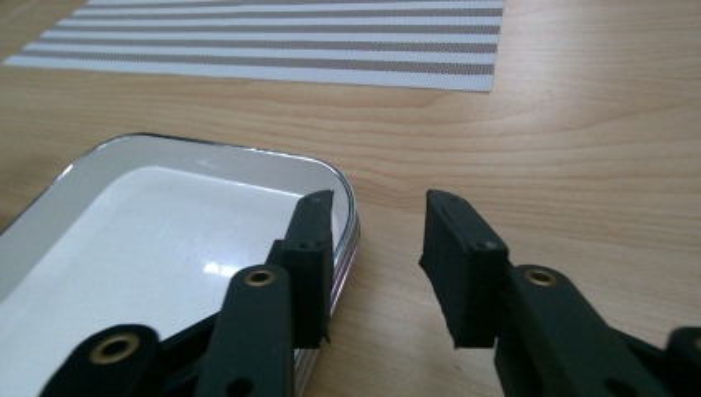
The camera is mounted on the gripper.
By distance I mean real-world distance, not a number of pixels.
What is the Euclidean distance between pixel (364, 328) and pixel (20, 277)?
6 in

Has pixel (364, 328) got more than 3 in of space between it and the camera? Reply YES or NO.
YES

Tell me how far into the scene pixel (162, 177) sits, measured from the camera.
8 in

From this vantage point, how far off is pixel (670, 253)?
5 in

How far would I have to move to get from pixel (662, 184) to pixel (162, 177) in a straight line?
9 in

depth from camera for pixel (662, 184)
6 in

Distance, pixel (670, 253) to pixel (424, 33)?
8 in

